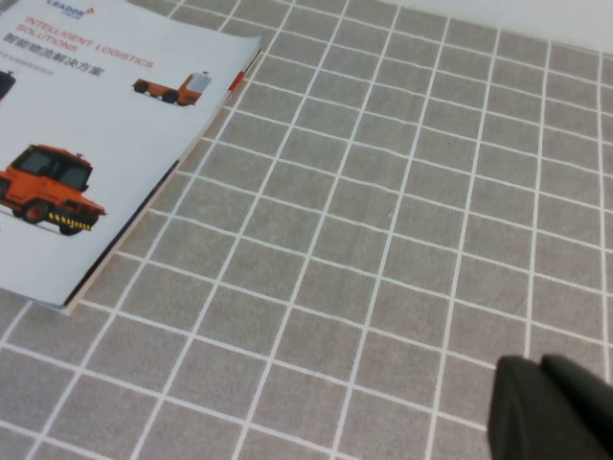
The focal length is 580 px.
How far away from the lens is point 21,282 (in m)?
0.349

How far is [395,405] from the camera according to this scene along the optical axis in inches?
12.98

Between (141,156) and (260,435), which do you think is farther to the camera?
(141,156)

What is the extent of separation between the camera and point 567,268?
0.400 m

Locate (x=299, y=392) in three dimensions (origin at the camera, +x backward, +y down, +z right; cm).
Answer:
(-32.8, 8.5, -0.3)

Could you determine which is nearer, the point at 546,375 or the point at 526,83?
the point at 546,375

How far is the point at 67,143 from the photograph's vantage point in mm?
417

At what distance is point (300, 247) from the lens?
1.271 ft

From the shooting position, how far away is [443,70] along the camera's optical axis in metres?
0.518

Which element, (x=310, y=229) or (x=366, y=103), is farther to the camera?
(x=366, y=103)

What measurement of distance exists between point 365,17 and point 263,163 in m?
0.217

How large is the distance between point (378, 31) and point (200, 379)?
0.371 m

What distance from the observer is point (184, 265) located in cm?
36.9

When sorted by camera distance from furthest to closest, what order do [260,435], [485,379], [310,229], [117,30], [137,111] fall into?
[117,30] > [137,111] > [310,229] > [485,379] > [260,435]

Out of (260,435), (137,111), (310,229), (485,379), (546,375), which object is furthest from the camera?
(137,111)

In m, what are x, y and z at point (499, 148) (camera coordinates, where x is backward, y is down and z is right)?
(-0.466, -0.075, 0.155)

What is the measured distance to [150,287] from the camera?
1.173 ft

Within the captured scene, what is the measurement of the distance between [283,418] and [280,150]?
0.205 meters

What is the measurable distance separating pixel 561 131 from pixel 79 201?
0.380 meters

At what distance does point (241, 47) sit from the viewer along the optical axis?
1.656 feet

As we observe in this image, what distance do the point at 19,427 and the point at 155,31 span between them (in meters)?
0.345

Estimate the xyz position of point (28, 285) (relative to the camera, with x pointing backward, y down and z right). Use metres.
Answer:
(-0.348, 0.025, -0.164)

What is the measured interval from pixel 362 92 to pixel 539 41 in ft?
0.655
